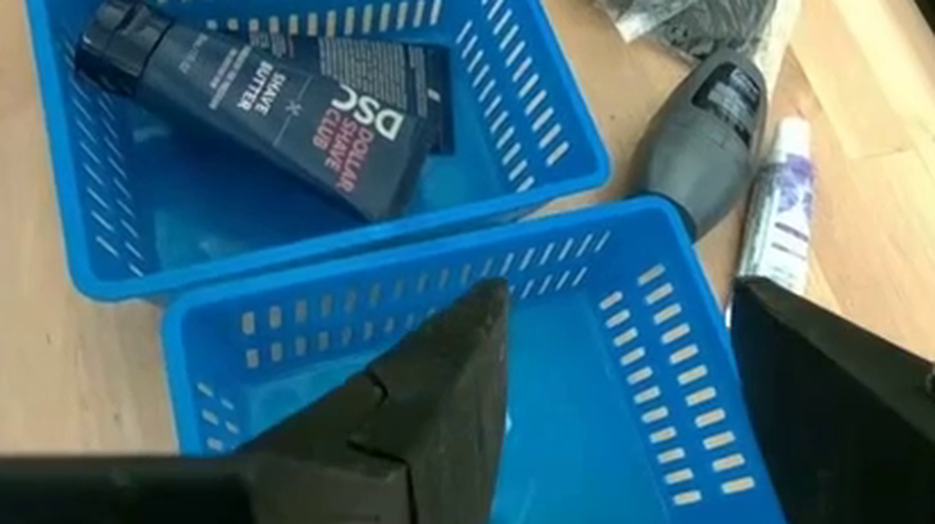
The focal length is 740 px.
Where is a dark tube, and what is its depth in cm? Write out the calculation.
Position in the image: (262, 105)
Edge pixels: (95, 14), (416, 180)
Span in pixels = √((416 - 95)² + (180 - 14)²) = 361 px
Actual span ≈ 10.3 cm
Depth = focal length × actual span / span in pixels = 740 × 10.3 / 361 = 21.1 cm
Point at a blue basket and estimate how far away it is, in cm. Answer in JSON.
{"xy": [498, 64], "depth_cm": 27.7}
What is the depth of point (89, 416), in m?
0.210
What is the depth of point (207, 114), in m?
0.209
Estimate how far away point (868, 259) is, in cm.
33.6
